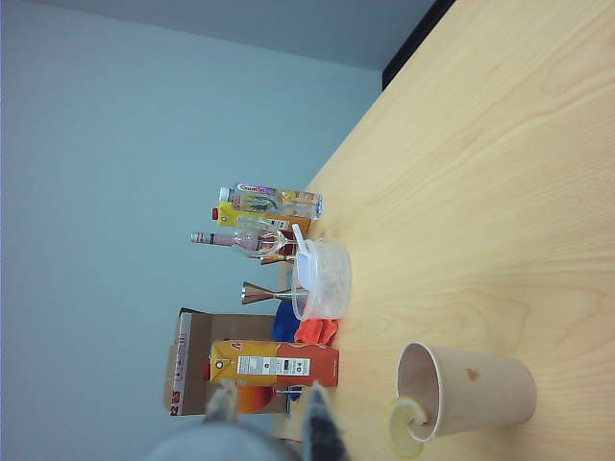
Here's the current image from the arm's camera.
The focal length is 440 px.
Looking through the camera, the surface at column 111, row 275 is about 1.8m away.
Looking through the camera, the surface at column 73, row 139 is about 1.8m away.
In this image, the depth of the surface at column 10, row 264 is roughly 1.7m.
The range from the camera to the surface at column 509, row 437 is 0.4m.
Measured in 3D, the distance from the surface at column 111, row 275 to the surface at column 509, row 437 is 1.7m.
The surface at column 452, row 54 lies at roughly 0.5m from the camera.
In this image, the depth of the surface at column 134, row 229 is roughly 1.8m.
As far as I can tell, the surface at column 263, row 112 is 2.2m from the camera.
